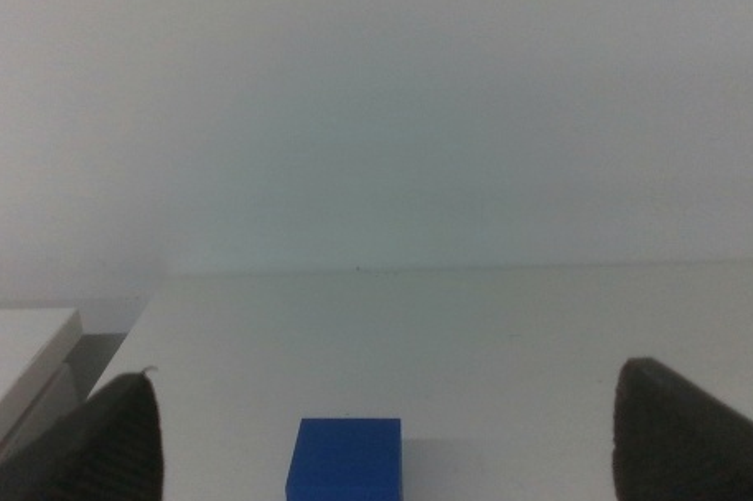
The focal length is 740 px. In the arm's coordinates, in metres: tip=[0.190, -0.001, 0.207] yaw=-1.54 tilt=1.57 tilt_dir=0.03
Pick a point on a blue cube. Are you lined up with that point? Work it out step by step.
Blue cube: pixel (345, 468)
Where the gripper would land if lowered straight down: below the picture
Error right in the picture ≈ -0.014 m
Error up in the picture ≈ 0.182 m
Picture right, in the arm's axes = (cos(yaw), sin(yaw)) = (cos(-1.54), sin(-1.54)) = (0.031, -1.000)
Picture up, in the arm's axes = (-sin(yaw), cos(yaw)) = (1.000, 0.031)
Move = error right · picture right + error up · picture up = -0.014 · (0.031, -1.000) + 0.182 · (1.000, 0.031) = (0.182, 0.020) m
New position = tip + move = (0.190, -0.001) + (0.182, 0.020) = (0.372, 0.019) m
Distance to move = √(0.182² + 0.020²) = 0.183 m
Lined up (within 0.02 m)? 0.183 ≥ 0.02, so no
